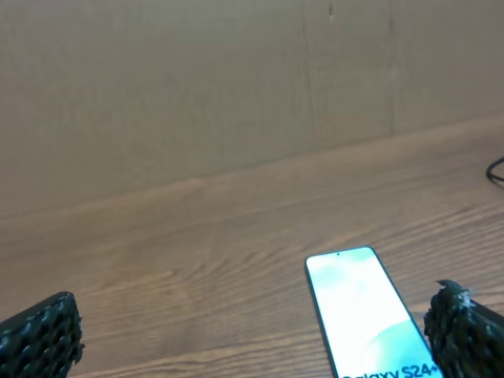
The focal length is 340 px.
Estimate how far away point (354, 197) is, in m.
0.478
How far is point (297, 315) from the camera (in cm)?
32.2
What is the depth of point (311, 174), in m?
0.562
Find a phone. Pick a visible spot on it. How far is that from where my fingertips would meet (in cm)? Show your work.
Where the fingertips would meet: pixel (240, 310), depth: about 9.5 cm
Phone: pixel (375, 342), depth: about 27.4 cm
Ahead = object depth - fingertip depth = 27.4 - 9.5 = 17.9 cm
Right of the fingertips: about 10.7 cm
Down from the fingertips: about 9.0 cm
Straight-line distance = sqrt(ahead^2 + right^2 + down^2) = sqrt(17.9^2 + 10.7^2 + 9.0^2) = 22.7 cm
